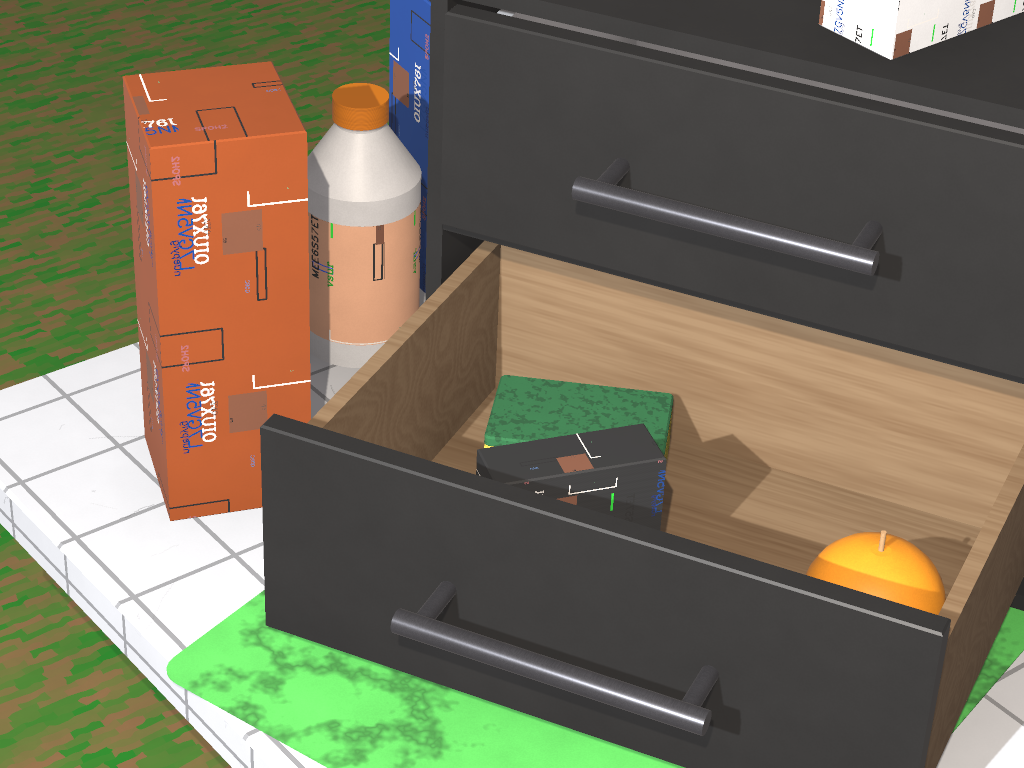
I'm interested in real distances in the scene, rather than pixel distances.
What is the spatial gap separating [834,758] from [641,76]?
0.316 meters

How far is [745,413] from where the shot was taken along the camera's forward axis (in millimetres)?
1192

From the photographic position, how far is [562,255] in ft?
3.700

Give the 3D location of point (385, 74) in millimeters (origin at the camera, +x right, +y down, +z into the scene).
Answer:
(-174, -426, 3218)

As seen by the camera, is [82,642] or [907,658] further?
[82,642]

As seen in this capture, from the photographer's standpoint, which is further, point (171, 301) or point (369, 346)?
point (369, 346)

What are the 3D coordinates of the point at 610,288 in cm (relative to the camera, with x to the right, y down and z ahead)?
(5.0, -4.9, 119.0)

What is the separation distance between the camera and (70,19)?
332.8 centimetres

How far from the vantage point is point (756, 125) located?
3.433 feet

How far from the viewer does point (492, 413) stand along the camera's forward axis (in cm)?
117.4

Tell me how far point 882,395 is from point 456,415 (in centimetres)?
22.0

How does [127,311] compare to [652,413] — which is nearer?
[652,413]

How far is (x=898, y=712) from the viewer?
0.948 meters

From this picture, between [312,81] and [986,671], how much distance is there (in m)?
2.226

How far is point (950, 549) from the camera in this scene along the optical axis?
1.150 m

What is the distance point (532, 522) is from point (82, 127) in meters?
2.187

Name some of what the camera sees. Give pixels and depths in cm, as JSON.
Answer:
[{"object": "bottle", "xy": [361, 230], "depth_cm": 124.0}]

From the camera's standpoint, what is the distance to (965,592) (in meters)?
0.976
